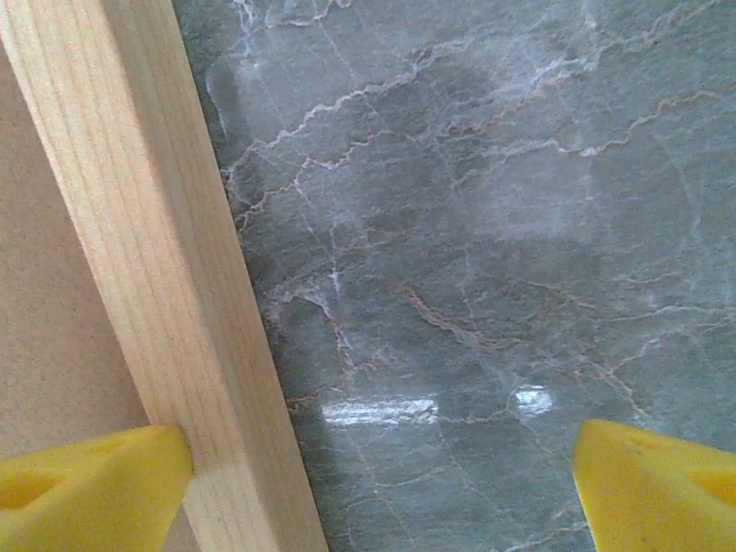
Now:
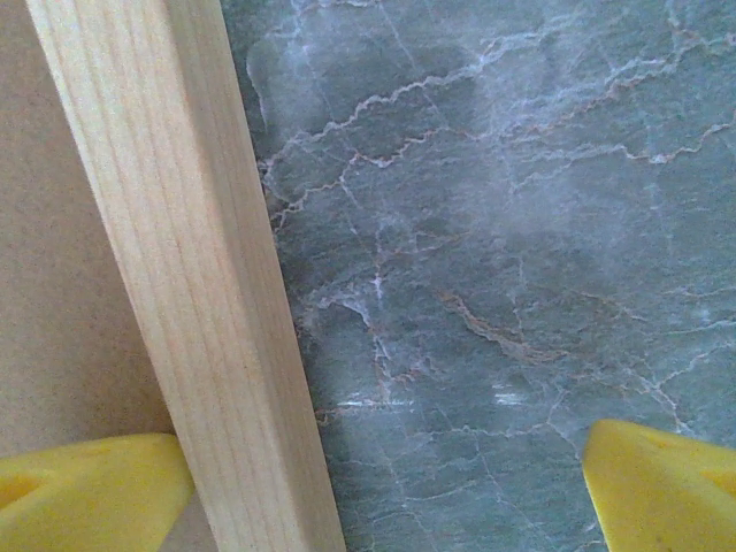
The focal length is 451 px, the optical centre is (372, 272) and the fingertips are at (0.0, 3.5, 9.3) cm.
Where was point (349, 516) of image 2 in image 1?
[324, 502]
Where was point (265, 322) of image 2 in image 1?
[223, 312]
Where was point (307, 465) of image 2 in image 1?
[274, 449]
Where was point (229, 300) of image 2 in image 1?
[184, 291]
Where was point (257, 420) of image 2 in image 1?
[214, 399]
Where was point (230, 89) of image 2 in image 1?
[189, 104]
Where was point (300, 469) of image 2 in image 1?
[265, 452]
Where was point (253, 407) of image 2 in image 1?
[211, 387]
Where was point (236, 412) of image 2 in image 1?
[196, 392]
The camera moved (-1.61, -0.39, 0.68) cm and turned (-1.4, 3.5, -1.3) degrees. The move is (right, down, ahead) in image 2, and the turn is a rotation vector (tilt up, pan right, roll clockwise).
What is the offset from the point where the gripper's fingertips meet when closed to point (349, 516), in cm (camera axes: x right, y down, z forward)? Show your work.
Same point in image 1: (324, 502)
Lens distortion: small
Corrected for the turn = (324, 502) rotated by (1.4, -3.5, 1.3) degrees = (292, 489)
Disparity in x = 292 − 349 = -57 px
Pixels from centre = 292 − 372 = -80 px
Depth = (focal length × move right − pixels from centre × move ahead) / disparity = (451 × (-1.61) − (-80) × 0.68) / (-57) = (-726.11 − (-54.4)) / (-57) = -671.71 / (-57) = 11.8 cm
Right of the camera = (x − centre x) × depth / focal length = (349 − 372) × 11.8 / 451 = -0.6 cm
Down from the camera = (y − centre y) × depth / focal length = (516 − 272) × 11.8 / 451 = 6.4 cm
Offset = (right, down, depth) − fingertips = (-0.6, 6.4, 11.8) − (0.0, 3.5, 9.3) = (-0.6, 2.9, 2.5) cm
Between the fingers? no
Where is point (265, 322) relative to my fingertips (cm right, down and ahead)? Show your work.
Same point in image 1: (223, 312)
Lens distortion: small
Corrected for the turn = (223, 312) rotated by (1.4, -3.5, 1.3) degrees = (191, 298)
Disparity in x = 191 − 265 = -74 px
Pixels from centre = 191 − 372 = -181 px
Depth = (focal length × move right − pixels from centre × move ahead) / disparity = (451 × (-1.61) − (-181) × 0.68) / (-74) = (-726.11 − (-123.08)) / (-74) = -603.03 / (-74) = 8.1 cm
Right of the camera = (x − centre x) × depth / focal length = (265 − 372) × 8.1 / 451 = -1.9 cm
Down from the camera = (y − centre y) × depth / focal length = (322 − 272) × 8.1 / 451 = 0.9 cm
Offset = (right, down, depth) − fingertips = (-1.9, 0.9, 8.1) − (0.0, 3.5, 9.3) = (-1.9, -2.6, -1.2) cm
Between the fingers? no
